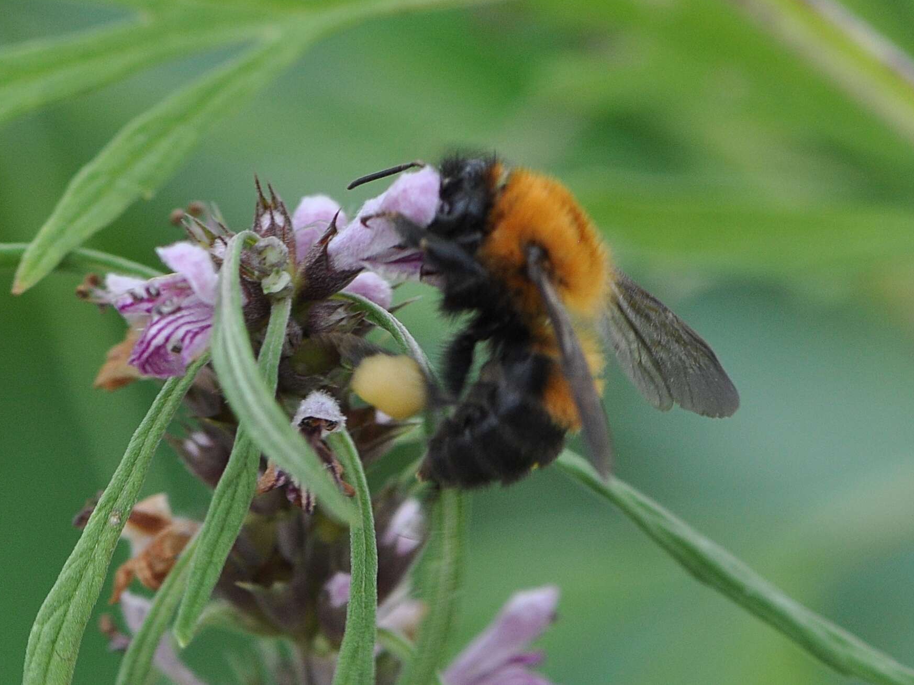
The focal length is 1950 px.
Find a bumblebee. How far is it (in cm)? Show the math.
Location: (539, 326)
Opposite edges: (442, 162), (609, 471)
Apparent span = sqrt((609 - 442)^2 + (471 - 162)^2) = 351 px
True span ≈ 1.7 cm
Distance = focal length * true span / apparent span = 1950 * 1.7 / 351 = 9.4 cm
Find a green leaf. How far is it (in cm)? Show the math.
Location: (229, 493)
Opposite edges: (182, 644), (289, 298)
Apparent span = sqrt((289 - 182)^2 + (644 - 298)^2) = 362 px
True span ≈ 1.4 cm
Distance = focal length * true span / apparent span = 1950 * 1.4 / 362 = 7.5 cm
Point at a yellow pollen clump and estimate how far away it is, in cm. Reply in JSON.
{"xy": [391, 384], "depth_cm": 8.4}
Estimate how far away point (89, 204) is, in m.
0.093
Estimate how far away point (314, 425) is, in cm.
8.4
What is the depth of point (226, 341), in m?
0.074
